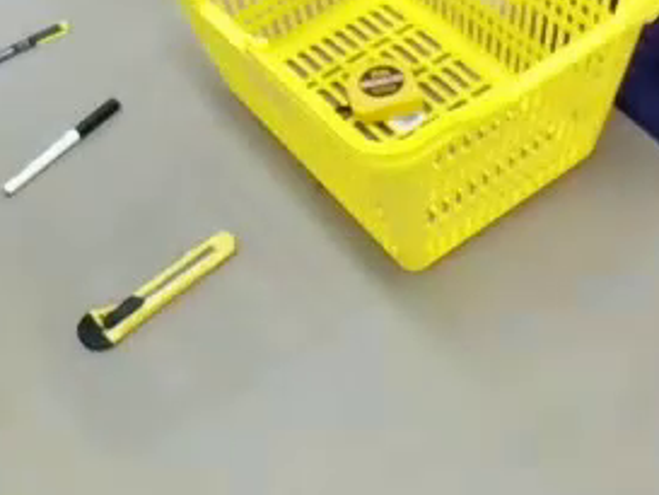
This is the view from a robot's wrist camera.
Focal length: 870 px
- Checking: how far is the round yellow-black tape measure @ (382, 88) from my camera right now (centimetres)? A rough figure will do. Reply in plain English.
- The round yellow-black tape measure @ (382, 88) sits 73 cm from the camera.
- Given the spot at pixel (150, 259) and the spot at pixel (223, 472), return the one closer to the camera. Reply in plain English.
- Looking at the spot at pixel (150, 259) and the spot at pixel (223, 472), what sits nearer the lens is the spot at pixel (223, 472).
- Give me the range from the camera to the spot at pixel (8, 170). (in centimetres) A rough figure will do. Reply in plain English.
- Along the camera's viewing axis, the spot at pixel (8, 170) is 79 cm out.
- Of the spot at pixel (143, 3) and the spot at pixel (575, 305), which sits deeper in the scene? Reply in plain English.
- Ranking the spot at pixel (143, 3) and the spot at pixel (575, 305) by depth, the farther comes out as the spot at pixel (143, 3).
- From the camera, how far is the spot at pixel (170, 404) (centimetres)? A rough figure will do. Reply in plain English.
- The distance from the camera to the spot at pixel (170, 404) is 63 cm.
